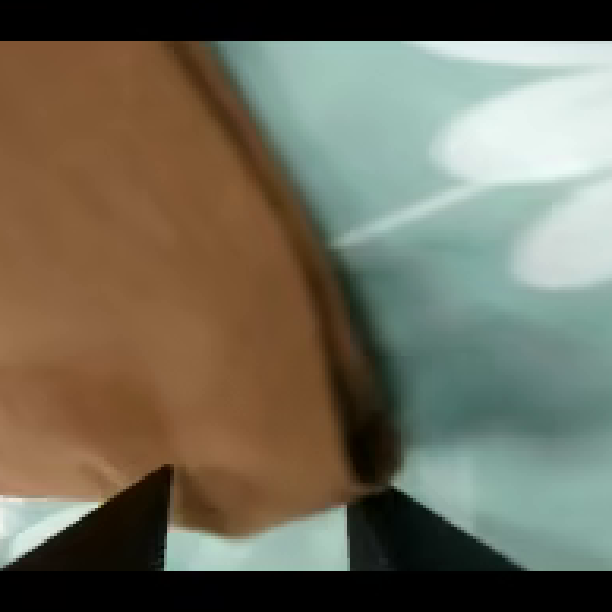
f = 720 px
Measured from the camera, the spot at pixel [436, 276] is 15 cm away.
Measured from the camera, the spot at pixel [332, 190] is 14 cm away.
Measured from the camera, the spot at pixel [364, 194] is 14 cm away.
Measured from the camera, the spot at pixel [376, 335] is 16 cm away.
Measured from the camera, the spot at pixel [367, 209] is 14 cm away.
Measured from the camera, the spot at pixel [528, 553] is 18 cm away.
